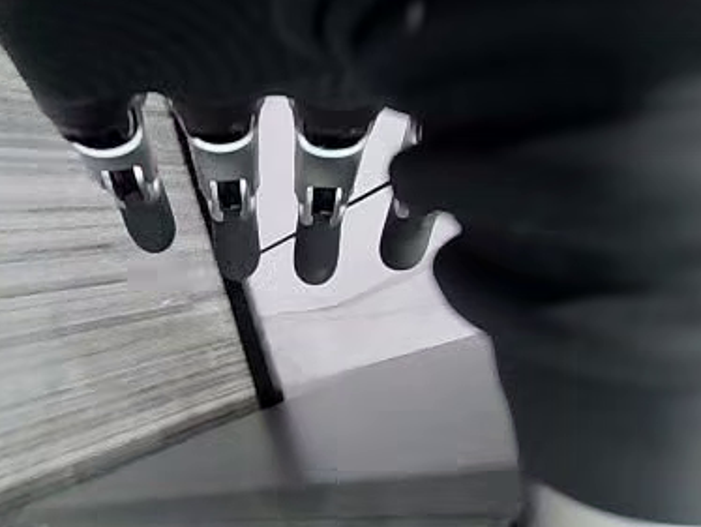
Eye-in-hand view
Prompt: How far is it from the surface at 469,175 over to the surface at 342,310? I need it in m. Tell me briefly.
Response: It comes to 0.752 metres.

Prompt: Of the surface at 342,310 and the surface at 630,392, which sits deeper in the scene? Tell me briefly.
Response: The surface at 342,310, it's more distant.

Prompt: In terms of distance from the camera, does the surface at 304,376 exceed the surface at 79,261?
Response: Yes

